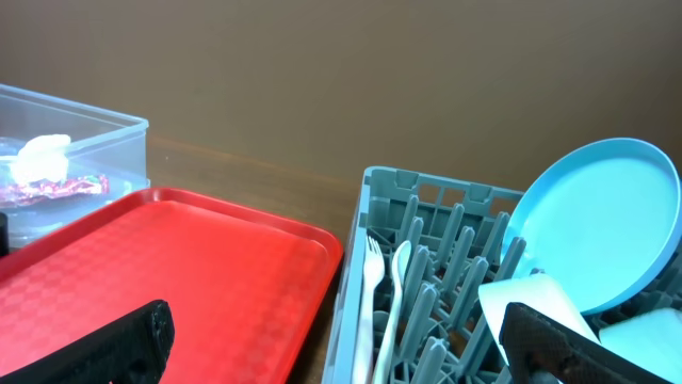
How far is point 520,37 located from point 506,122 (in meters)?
0.120

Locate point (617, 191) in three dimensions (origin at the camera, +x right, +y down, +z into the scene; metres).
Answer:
(0.264, 0.001, 0.323)

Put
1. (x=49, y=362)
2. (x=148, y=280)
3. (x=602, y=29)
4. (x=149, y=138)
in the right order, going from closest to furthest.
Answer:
(x=49, y=362), (x=148, y=280), (x=602, y=29), (x=149, y=138)

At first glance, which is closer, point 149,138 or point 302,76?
point 302,76

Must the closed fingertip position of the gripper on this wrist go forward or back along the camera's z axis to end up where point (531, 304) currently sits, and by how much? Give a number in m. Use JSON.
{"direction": "forward", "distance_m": 0.132}

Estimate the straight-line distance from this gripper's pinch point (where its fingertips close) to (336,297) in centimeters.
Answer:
27.8

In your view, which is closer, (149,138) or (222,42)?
(222,42)

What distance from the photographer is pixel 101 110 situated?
0.485 m

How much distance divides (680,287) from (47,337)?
58.2 cm

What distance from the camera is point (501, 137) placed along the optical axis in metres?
0.542

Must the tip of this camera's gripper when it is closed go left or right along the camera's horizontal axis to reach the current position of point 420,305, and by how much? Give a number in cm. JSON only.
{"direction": "right", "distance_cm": 6.2}

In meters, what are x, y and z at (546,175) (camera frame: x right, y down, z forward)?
(0.242, -0.018, 0.398)

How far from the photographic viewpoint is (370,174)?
1.367 feet

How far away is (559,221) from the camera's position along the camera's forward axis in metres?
0.371

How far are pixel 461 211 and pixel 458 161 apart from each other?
0.207 m

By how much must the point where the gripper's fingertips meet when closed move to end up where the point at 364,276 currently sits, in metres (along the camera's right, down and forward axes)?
(0.023, 0.036, 0.191)

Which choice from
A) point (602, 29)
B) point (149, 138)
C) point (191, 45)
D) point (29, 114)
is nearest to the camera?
point (602, 29)

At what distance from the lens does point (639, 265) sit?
267mm

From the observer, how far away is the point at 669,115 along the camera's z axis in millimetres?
478

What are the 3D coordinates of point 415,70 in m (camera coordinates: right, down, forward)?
(0.120, -0.186, 0.535)

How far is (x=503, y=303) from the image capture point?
0.769 ft

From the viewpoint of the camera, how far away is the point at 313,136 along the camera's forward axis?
62.1 cm

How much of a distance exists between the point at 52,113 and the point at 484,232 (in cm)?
63.8

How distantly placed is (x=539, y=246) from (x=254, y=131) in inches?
19.54

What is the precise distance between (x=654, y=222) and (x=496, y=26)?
13.17 inches

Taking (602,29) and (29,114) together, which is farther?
(29,114)

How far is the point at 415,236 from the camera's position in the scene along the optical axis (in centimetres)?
35.1
